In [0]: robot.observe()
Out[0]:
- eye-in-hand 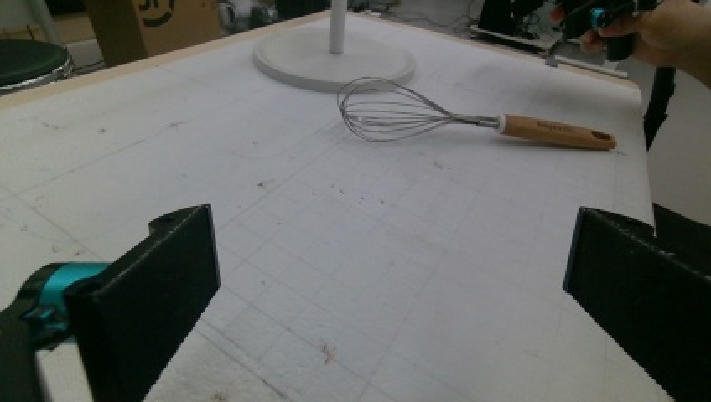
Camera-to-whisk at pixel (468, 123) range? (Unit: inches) 14.2
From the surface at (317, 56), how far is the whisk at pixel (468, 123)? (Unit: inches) 8.5
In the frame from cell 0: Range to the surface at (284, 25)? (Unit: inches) 24.5
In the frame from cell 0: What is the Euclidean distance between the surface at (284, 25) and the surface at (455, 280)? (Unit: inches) 22.2
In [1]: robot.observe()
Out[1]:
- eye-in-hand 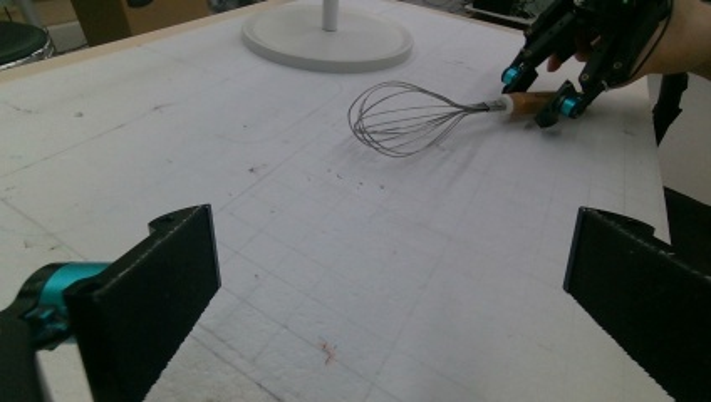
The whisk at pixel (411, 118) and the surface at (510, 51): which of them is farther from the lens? surface at (510, 51)
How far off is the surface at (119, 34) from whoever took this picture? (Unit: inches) 52.9
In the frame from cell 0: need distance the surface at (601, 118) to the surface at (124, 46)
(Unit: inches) 63.5
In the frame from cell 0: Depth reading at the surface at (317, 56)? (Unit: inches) 18.2
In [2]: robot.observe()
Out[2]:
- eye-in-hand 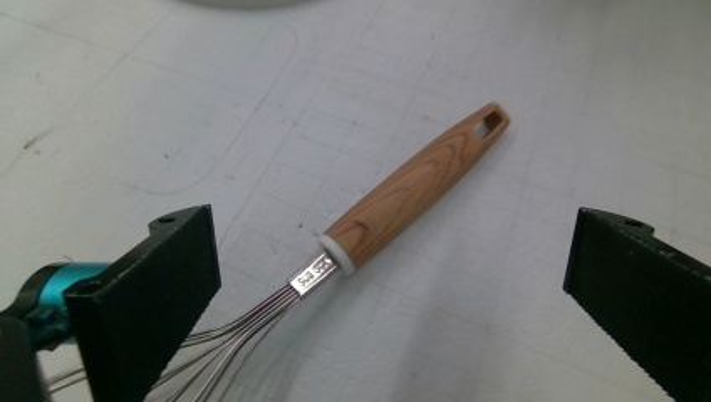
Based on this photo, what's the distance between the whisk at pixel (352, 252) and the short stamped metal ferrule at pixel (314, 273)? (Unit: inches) 0.9
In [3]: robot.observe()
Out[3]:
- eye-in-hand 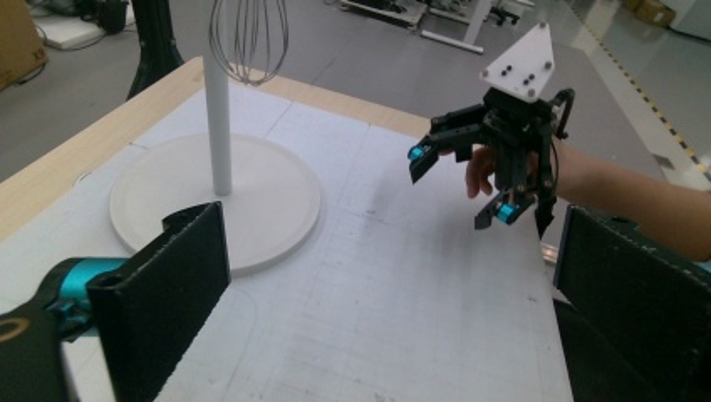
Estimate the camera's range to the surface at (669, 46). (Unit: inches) 180.2
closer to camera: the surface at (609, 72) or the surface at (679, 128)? surface at (679, 128)
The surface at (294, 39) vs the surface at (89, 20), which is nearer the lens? surface at (89, 20)
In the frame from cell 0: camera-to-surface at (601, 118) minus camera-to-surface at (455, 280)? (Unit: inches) 8.8
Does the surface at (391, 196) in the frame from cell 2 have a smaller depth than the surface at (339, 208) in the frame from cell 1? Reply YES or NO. YES.
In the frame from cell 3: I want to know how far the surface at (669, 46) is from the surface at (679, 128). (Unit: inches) 115.5
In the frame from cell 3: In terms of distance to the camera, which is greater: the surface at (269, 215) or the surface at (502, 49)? surface at (502, 49)
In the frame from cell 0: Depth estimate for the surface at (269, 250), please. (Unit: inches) 8.6
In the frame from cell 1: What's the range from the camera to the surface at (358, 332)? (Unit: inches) 6.6
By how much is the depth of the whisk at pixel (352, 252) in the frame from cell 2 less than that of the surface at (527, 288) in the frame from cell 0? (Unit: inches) 2.8
